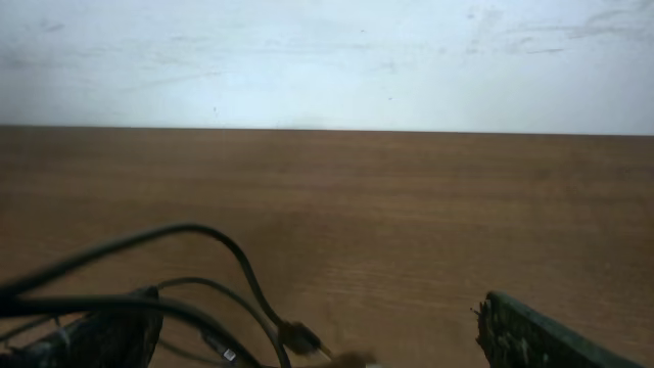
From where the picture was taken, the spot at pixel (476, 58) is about 37cm away.
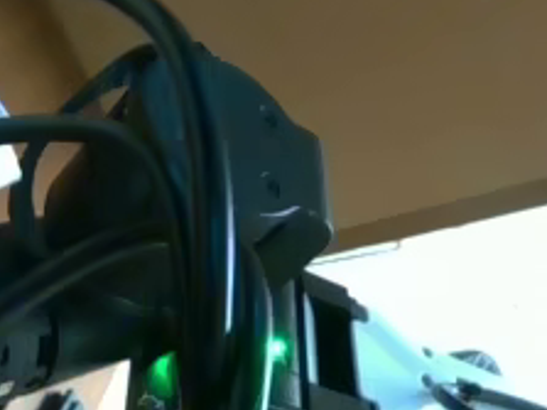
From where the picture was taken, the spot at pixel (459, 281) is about 302cm away.
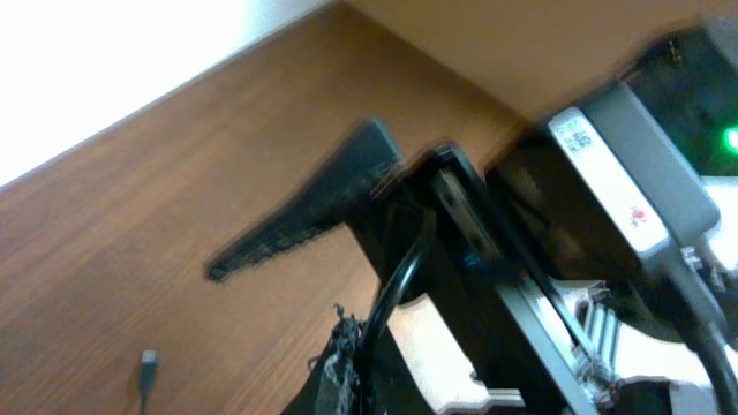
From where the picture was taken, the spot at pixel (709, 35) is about 12cm away.
